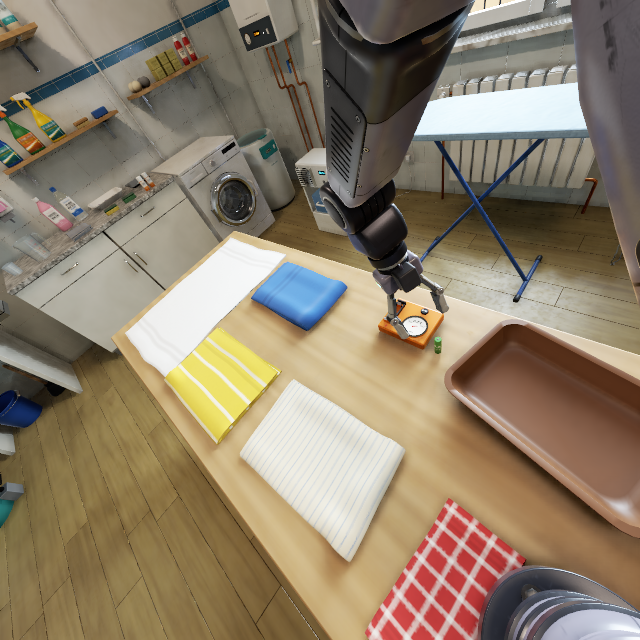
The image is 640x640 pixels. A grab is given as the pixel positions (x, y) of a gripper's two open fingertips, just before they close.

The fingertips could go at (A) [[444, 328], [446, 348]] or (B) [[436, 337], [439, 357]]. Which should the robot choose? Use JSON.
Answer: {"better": "B", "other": "slips"}

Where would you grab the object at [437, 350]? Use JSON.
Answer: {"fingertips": [[434, 337], [441, 357]]}

